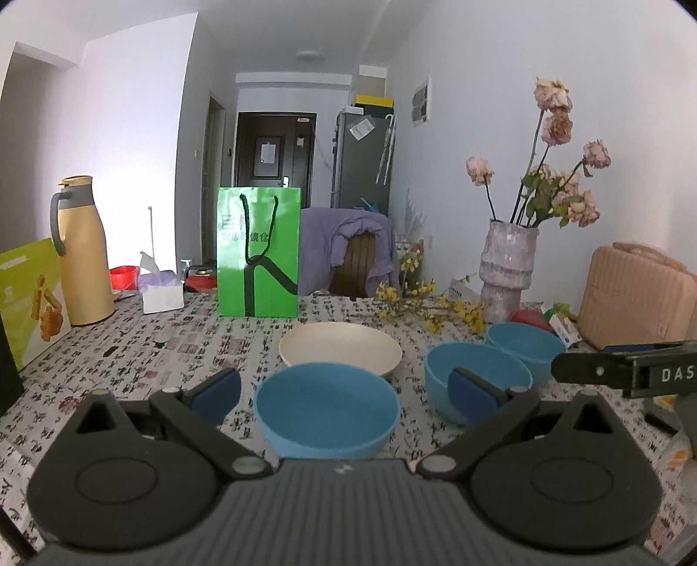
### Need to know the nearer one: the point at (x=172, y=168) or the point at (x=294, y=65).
the point at (x=172, y=168)

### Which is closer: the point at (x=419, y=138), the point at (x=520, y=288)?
the point at (x=520, y=288)

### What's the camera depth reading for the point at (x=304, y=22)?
242 centimetres

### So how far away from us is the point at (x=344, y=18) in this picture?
233 centimetres

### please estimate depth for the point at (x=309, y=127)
457 centimetres

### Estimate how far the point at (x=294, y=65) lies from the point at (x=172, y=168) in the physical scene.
250 centimetres

